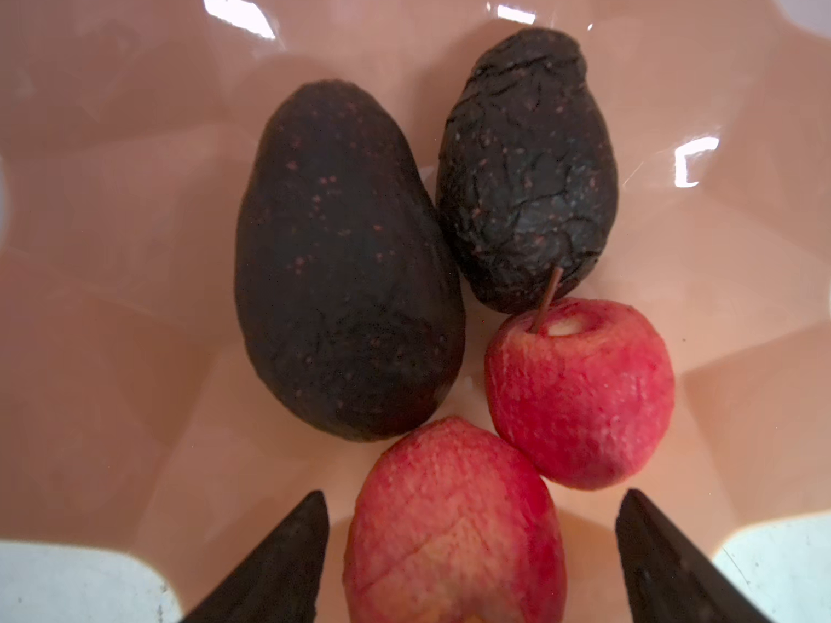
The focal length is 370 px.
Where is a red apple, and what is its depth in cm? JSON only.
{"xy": [454, 564], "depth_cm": 8.2}
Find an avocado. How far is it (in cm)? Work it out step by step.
Position in the image: (344, 272)
Endpoints: (234, 291), (441, 235)
Size in the image = √((441 - 234)² + (291 - 235)²) = 214 px
Real size ≈ 5.7 cm
Depth = focal length × real size / size in the image = 370 × 5.7 / 214 = 9.9 cm
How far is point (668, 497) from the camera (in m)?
0.132
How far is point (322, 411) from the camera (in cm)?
9.8
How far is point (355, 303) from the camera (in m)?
0.091
